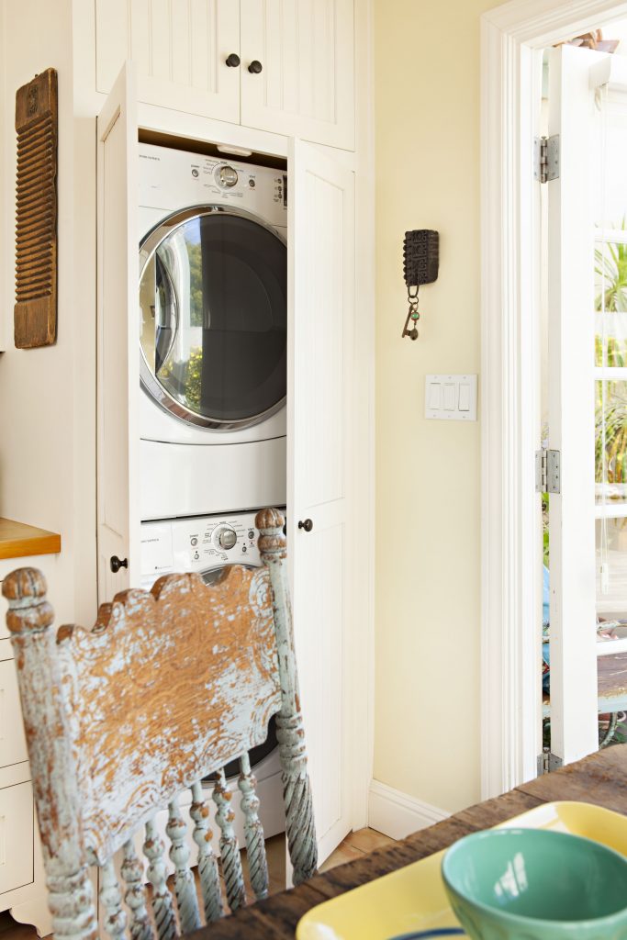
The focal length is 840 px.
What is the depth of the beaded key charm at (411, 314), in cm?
237.1
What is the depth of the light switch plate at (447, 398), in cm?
228.9
